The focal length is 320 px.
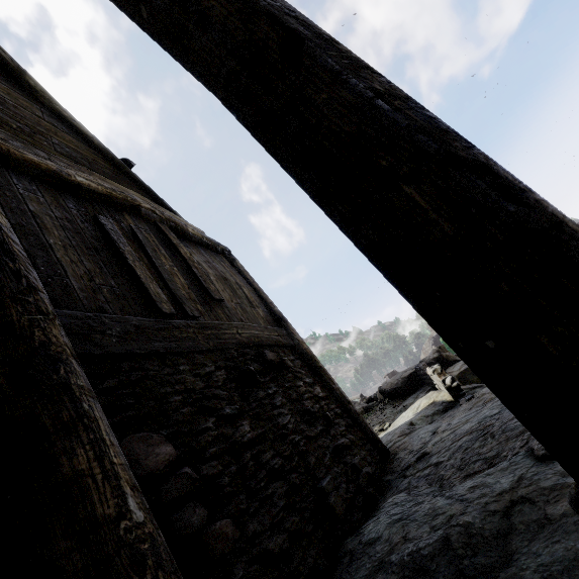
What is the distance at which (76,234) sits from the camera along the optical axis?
11.3ft

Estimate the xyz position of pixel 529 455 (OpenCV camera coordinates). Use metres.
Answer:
(1.96, 1.35, 2.50)

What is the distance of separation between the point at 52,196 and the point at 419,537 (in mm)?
4665

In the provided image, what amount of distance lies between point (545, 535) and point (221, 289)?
4.60 metres

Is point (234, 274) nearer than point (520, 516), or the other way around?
point (520, 516)

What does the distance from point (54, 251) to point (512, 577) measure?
13.0 feet

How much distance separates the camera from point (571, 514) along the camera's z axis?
164cm

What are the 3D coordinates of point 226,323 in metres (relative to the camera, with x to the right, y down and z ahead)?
(-0.85, 0.48, 4.47)

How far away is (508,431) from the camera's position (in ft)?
10.6

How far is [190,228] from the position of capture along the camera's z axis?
19.7ft

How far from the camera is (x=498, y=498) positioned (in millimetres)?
2131

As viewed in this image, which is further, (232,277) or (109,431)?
(232,277)

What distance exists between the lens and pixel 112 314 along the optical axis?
2.92 metres

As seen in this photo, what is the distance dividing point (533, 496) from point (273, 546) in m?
1.84

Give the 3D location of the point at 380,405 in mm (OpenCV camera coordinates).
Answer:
(4329, 5533, 14956)

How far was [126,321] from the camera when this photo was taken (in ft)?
9.59

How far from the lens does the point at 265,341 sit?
509cm

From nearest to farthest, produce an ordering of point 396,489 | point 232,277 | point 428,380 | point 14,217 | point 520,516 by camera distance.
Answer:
1. point 520,516
2. point 14,217
3. point 396,489
4. point 232,277
5. point 428,380

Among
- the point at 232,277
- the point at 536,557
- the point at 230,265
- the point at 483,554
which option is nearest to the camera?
the point at 536,557

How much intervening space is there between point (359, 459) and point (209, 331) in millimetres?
2741

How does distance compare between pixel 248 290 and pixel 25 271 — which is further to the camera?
pixel 248 290

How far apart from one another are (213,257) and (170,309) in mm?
2848

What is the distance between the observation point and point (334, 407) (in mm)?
5397
